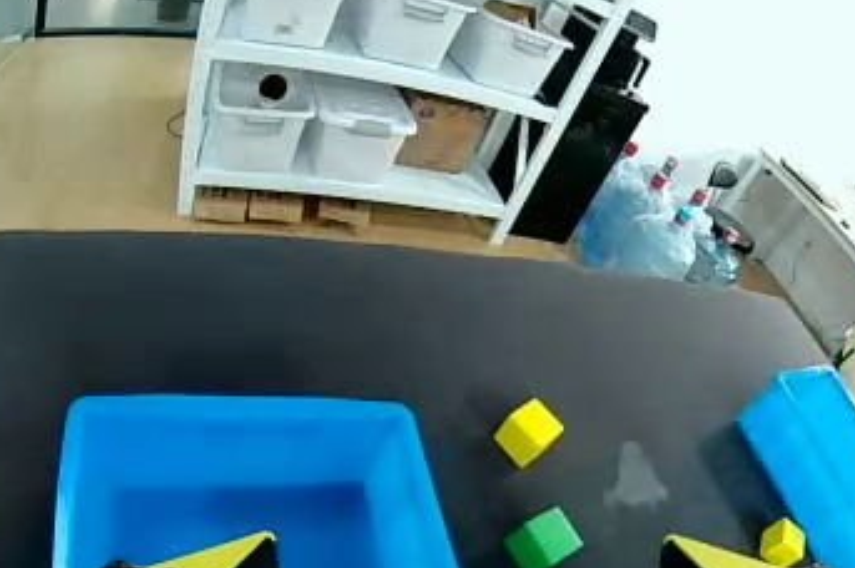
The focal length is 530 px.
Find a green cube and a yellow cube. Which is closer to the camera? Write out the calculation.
Green cube: at (547, 539), depth ≈ 29.4 cm
Yellow cube: at (529, 429), depth ≈ 34.8 cm
Depths: 29.4 < 34.8
Answer: green cube
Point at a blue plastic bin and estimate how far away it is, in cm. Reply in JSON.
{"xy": [818, 447], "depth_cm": 41.1}
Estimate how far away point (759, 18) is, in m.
1.946
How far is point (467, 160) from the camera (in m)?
1.754
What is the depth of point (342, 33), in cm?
129.8
